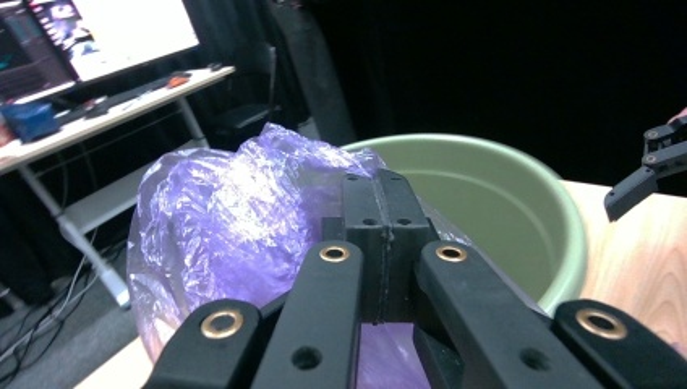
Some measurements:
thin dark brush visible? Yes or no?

No

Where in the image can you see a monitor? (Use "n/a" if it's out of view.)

<98, 41>

